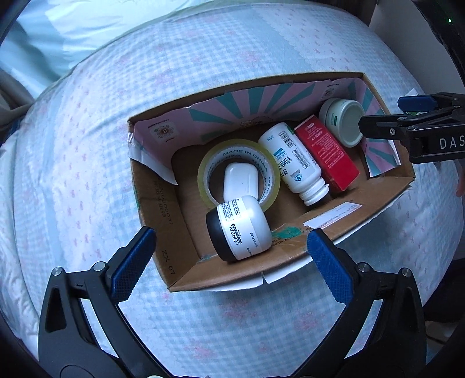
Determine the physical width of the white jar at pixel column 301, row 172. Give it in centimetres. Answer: Approximately 4.5 cm.
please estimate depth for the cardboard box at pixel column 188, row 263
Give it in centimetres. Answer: Approximately 17.5 cm.
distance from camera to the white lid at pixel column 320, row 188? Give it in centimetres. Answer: Approximately 20.1 cm.
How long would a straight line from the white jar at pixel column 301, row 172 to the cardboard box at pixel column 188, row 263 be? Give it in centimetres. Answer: Approximately 16.4 cm.
